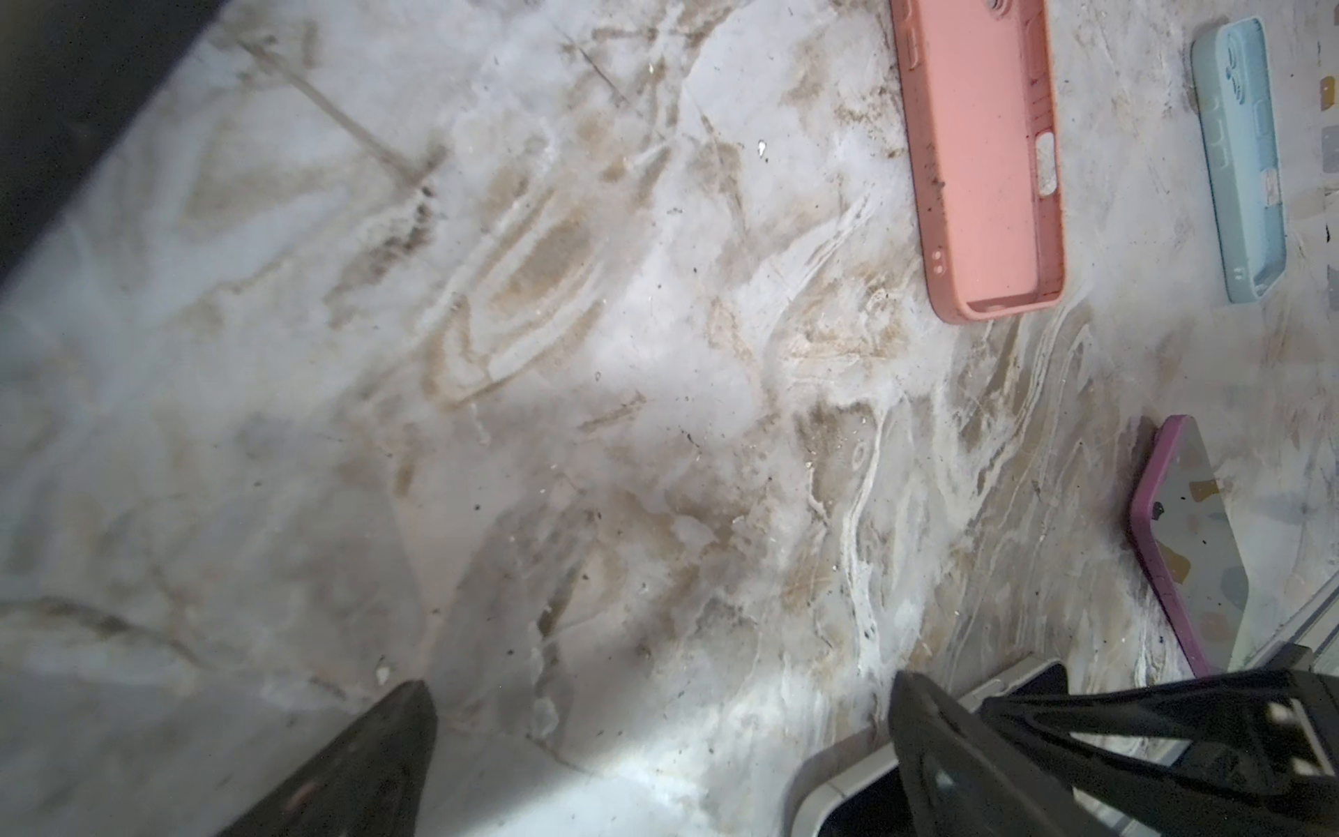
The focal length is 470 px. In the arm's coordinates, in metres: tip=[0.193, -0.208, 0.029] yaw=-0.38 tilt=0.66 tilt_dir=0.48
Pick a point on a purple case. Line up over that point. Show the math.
Purple case: at (1178, 513)
Where the gripper would land: (610, 662)
Gap right in the picture ≈ 0.295 m
Gap up in the picture ≈ 0.019 m
Picture right, in the arm's axes = (cos(yaw), sin(yaw)) = (cos(-0.38), sin(-0.38)) = (0.929, -0.371)
Picture up, in the arm's axes = (-sin(yaw), cos(yaw)) = (0.371, 0.929)
Move = gap right · picture right + gap up · picture up = 0.295 · (0.929, -0.371) + 0.019 · (0.371, 0.929) = (0.281, -0.092) m
Target = tip + move = (0.193, -0.208) + (0.281, -0.092) = (0.474, -0.300) m
Distance to move = √(0.281² + (-0.092)²) = 0.296 m
Lined up to begin with (within 0.02 m)? 0.296 ≥ 0.02, so no
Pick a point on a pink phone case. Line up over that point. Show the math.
Pink phone case: at (973, 50)
Where the gripper would land: (610, 662)
Gap right in the picture ≈ 0.146 m
Gap up in the picture ≈ 0.191 m
Picture right, in the arm's axes = (cos(yaw), sin(yaw)) = (cos(-0.38), sin(-0.38)) = (0.929, -0.371)
Picture up, in the arm's axes = (-sin(yaw), cos(yaw)) = (0.371, 0.929)
Move = gap right · picture right + gap up · picture up = 0.146 · (0.929, -0.371) + 0.191 · (0.371, 0.929) = (0.206, 0.123) m
Target = tip + move = (0.193, -0.208) + (0.206, 0.123) = (0.399, -0.085) m
Distance to move = √(0.206² + 0.123²) = 0.240 m
Lined up to begin with (within 0.02 m)? 0.240 ≥ 0.02, so no
